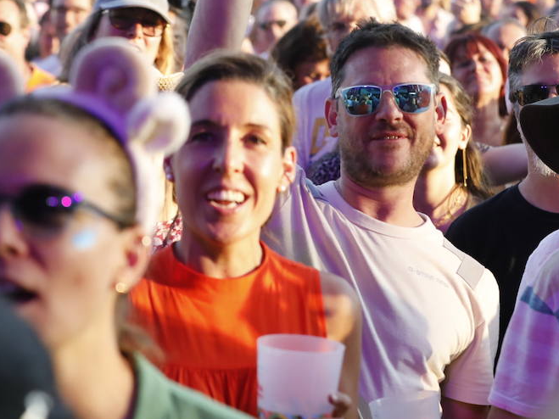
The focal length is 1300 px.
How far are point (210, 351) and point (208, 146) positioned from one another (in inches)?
20.2

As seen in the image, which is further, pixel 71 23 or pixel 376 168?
pixel 71 23

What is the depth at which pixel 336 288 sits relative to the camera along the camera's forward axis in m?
3.14

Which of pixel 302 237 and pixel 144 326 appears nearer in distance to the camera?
pixel 144 326

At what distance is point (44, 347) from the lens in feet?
4.95

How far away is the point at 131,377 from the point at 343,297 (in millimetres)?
1114

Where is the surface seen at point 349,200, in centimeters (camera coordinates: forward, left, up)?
(407, -22, 3)

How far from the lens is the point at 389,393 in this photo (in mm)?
3488

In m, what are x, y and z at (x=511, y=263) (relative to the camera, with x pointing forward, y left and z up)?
(4.33, -0.77, -0.18)

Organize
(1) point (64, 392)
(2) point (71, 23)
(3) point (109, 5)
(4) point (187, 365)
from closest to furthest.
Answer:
(1) point (64, 392) < (4) point (187, 365) < (3) point (109, 5) < (2) point (71, 23)

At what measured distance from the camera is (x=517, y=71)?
4848mm

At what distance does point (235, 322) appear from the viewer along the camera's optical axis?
9.81 ft

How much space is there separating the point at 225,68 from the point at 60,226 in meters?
1.29

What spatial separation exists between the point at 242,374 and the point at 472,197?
2441 millimetres

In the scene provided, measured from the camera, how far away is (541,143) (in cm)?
421

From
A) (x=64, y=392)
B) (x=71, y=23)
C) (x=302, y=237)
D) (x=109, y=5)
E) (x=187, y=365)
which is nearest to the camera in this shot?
(x=64, y=392)

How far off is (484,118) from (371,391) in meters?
3.39

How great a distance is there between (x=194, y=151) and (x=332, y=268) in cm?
71

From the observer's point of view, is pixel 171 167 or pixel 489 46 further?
pixel 489 46

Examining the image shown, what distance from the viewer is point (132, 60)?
217 cm

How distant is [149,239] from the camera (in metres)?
2.24

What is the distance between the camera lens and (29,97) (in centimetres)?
214

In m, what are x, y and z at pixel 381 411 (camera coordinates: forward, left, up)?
(3.19, -0.25, -0.49)
